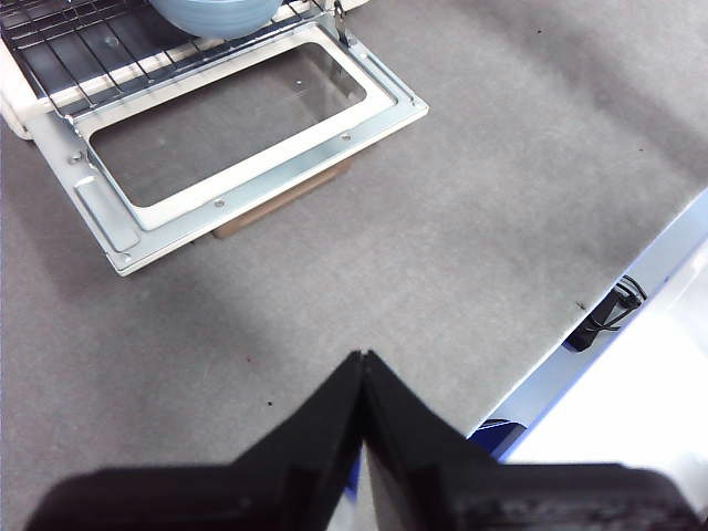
Along the camera's viewing axis, pixel (253,247) is 42 cm out.
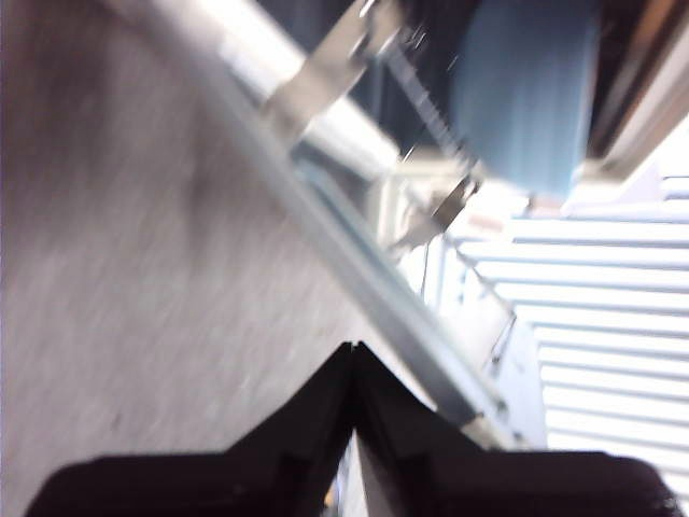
Along the camera's viewing axis, pixel (165,179) is 21 cm out.
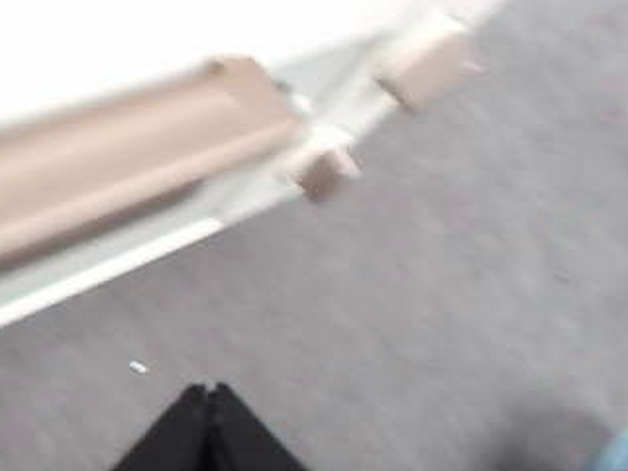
Along the camera's viewing axis, pixel (50,71) is 18 cm out.
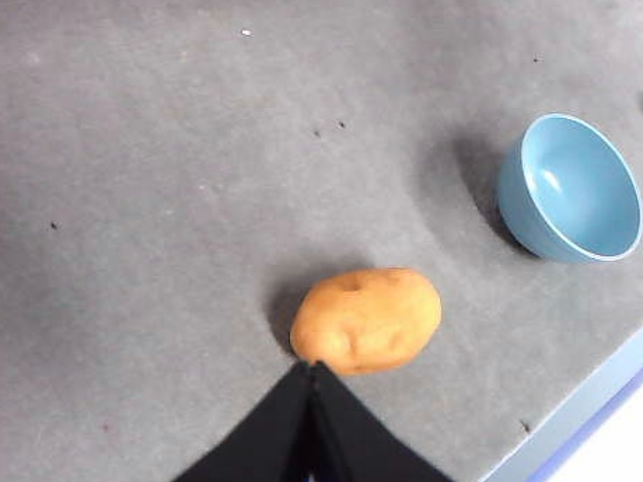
Along the camera's viewing axis, pixel (109,314) is 34 cm out.
